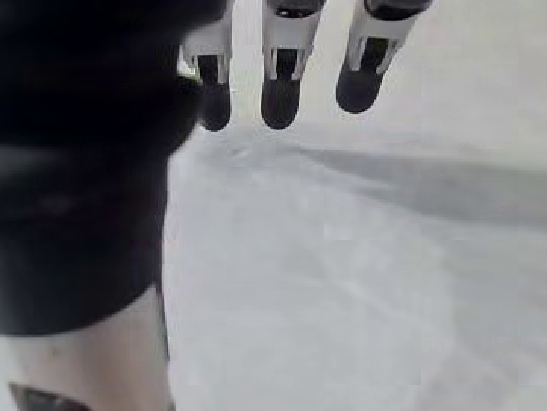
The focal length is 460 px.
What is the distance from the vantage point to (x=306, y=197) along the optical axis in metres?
0.202

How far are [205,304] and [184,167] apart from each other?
0.195 feet

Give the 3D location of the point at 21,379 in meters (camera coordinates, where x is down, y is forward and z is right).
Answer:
(0.024, 0.059, -0.035)

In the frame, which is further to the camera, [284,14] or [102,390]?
[284,14]

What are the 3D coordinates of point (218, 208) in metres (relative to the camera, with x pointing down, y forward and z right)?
(0.001, 0.195, -0.024)

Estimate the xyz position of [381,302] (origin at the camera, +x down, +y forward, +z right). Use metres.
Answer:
(0.041, 0.198, 0.045)

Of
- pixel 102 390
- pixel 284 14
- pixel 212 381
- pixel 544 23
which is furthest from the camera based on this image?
pixel 544 23

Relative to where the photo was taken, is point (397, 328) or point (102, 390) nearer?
point (102, 390)

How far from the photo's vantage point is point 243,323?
0.611 ft

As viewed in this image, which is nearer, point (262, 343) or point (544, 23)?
point (262, 343)

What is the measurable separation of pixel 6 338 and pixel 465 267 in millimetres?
192

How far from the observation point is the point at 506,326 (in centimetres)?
20.4

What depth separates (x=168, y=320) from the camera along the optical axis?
18.1 cm

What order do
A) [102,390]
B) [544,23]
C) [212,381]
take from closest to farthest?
[102,390] → [212,381] → [544,23]

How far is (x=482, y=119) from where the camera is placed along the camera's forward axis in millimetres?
223

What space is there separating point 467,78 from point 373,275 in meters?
0.102

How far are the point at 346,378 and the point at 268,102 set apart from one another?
0.116m

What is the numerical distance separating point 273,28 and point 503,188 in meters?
0.138

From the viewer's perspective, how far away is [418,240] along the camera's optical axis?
206 millimetres

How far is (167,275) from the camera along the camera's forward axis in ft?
0.608

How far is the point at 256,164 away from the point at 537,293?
132 mm

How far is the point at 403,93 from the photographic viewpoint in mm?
219

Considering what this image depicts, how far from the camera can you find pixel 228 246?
0.192m
